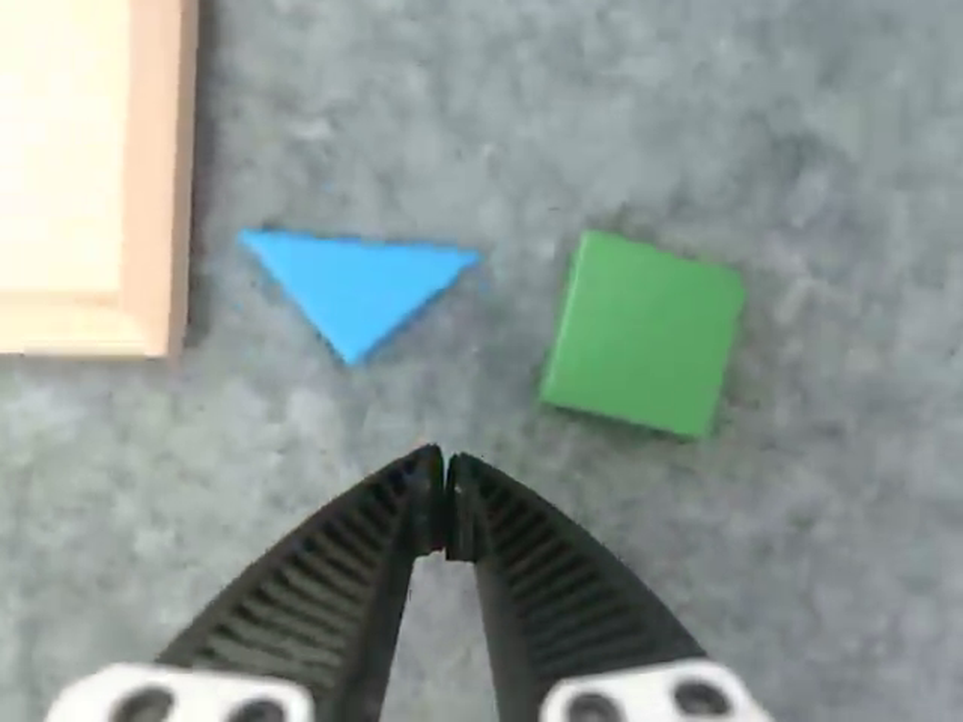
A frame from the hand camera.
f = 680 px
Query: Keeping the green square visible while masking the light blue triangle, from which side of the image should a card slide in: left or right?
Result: Left.
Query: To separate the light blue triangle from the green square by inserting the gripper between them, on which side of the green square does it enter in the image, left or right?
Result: Left.
